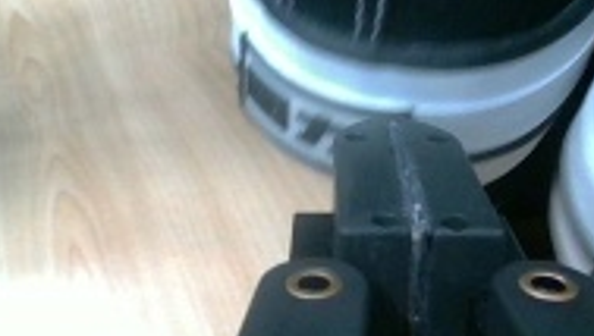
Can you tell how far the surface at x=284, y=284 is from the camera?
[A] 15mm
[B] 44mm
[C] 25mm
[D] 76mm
D

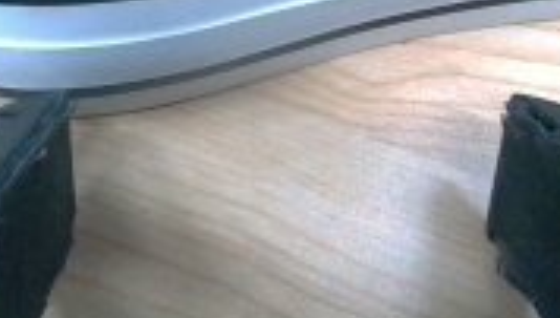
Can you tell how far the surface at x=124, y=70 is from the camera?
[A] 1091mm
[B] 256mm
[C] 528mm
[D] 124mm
D

